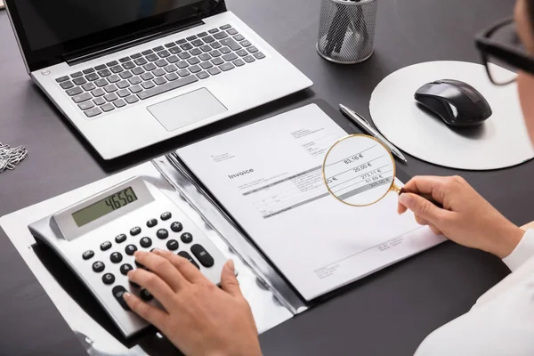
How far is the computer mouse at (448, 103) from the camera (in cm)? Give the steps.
Opposite edges: (427, 82), (483, 122)
Real size ~ 10.8 cm
Apparent size = sqrt((483 - 427)**2 + (122 - 82)**2) = 69 px
Focal length ~ 600 px
Depth = focal length * real size / apparent size = 600 * 10.8 / 69 = 93.9 cm
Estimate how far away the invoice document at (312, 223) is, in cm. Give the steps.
Opposite edges: (174, 154), (444, 239)
Real size ~ 39.4 cm
Apparent size = sqrt((444 - 174)**2 + (239 - 154)**2) = 283 px
Depth = focal length * real size / apparent size = 600 * 39.4 / 283 = 83.5 cm
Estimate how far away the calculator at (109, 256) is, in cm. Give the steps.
Opposite edges: (48, 215), (149, 326)
Real size ~ 18.6 cm
Apparent size = sqrt((149 - 48)**2 + (326 - 215)**2) = 150 px
Depth = focal length * real size / apparent size = 600 * 18.6 / 150 = 74.4 cm
